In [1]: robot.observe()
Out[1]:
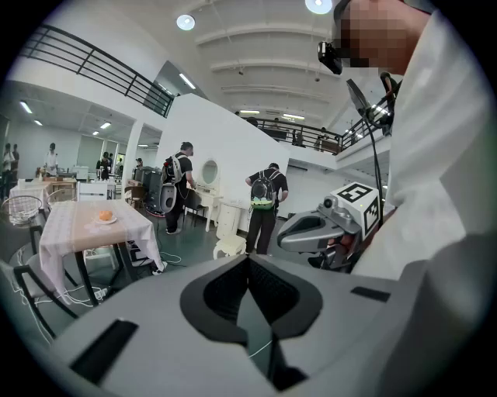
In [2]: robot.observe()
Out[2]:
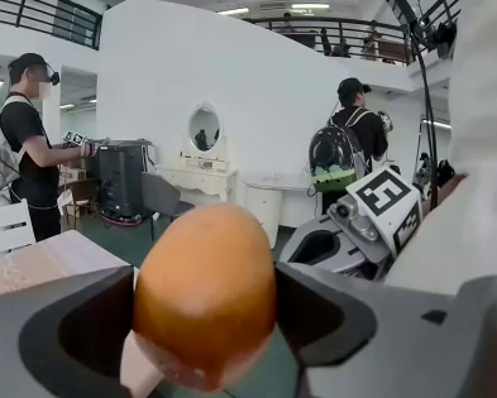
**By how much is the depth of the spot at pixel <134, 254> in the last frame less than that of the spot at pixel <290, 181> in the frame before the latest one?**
2.9 metres.

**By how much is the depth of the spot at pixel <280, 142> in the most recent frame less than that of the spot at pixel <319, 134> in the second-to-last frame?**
1.7 metres.

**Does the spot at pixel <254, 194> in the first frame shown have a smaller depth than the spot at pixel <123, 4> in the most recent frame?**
Yes.

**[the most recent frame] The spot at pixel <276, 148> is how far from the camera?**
Roughly 2.3 metres.

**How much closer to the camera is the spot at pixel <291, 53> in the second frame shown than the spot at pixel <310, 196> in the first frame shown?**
2.6 metres.

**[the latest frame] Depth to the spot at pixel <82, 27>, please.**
Roughly 1.8 metres.

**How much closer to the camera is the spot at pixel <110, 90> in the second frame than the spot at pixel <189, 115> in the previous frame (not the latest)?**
0.5 metres.

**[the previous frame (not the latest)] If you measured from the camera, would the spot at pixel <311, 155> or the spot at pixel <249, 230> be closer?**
The spot at pixel <249, 230>.

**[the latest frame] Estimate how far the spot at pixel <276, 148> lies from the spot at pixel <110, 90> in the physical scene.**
Roughly 2.9 metres.

